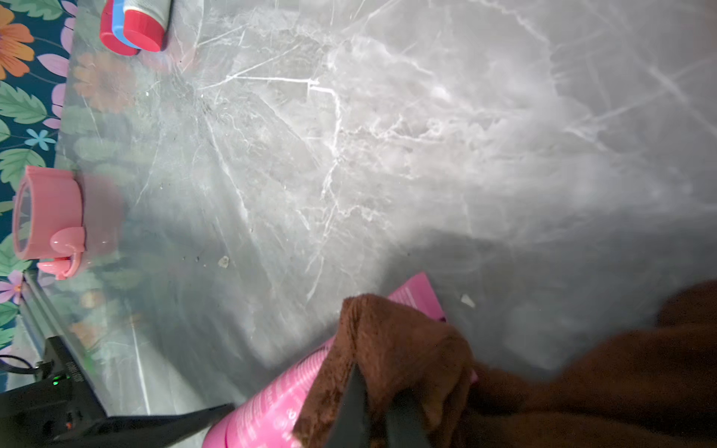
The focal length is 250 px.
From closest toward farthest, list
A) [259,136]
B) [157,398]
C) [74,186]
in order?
[259,136], [157,398], [74,186]

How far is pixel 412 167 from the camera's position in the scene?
0.127 m

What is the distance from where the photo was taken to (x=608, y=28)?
94 millimetres

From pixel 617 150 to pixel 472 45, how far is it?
0.072 metres

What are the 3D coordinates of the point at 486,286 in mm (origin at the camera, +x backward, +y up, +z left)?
(-109, -27, -52)

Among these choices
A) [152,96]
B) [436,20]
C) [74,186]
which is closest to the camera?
[436,20]

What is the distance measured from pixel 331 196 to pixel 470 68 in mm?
92

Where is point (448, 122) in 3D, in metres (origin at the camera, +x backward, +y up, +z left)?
(-0.119, 0.043, -0.039)

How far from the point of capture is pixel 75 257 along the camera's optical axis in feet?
1.119

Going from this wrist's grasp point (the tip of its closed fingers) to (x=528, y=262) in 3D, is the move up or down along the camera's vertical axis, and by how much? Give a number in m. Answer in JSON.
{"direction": "up", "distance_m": 0.034}

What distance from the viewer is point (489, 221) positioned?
0.359 ft

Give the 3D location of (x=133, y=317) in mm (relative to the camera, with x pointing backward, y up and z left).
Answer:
(-263, -96, 246)

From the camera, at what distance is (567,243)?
0.097m

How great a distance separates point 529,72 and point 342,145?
3.70 inches

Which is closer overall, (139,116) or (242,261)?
(242,261)

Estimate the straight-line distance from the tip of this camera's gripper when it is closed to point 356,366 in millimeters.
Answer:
18

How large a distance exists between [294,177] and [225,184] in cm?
7.4

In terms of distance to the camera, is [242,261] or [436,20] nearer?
[436,20]

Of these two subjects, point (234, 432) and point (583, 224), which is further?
point (234, 432)

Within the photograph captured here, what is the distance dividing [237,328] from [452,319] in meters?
0.153

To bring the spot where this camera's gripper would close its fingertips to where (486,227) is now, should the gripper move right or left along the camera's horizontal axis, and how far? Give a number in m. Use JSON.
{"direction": "right", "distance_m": 0.052}

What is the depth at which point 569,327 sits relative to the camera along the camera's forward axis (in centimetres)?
9.5

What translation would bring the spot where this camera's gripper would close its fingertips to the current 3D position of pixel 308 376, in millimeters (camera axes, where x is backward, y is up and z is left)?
(-20, -17, 27)

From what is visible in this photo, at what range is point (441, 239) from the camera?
118 mm

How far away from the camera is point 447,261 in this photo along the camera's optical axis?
0.383 feet

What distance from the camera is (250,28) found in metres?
0.194

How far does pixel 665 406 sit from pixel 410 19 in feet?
0.578
